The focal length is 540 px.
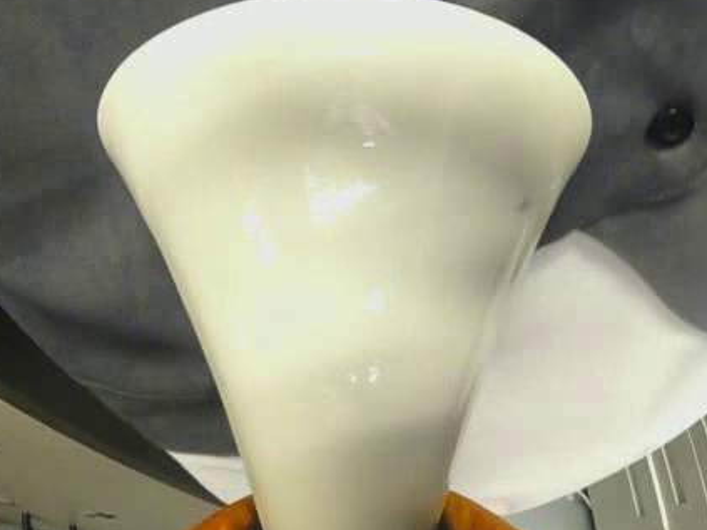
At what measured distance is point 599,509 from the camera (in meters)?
0.965

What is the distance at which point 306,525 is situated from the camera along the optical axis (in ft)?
0.347

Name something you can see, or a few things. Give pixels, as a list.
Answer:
- steamer [345, 290]

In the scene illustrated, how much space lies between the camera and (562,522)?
40.51 inches

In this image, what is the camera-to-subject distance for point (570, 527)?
1016 mm

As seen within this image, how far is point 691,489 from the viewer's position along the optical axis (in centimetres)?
58.7

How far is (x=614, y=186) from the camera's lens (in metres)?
0.159
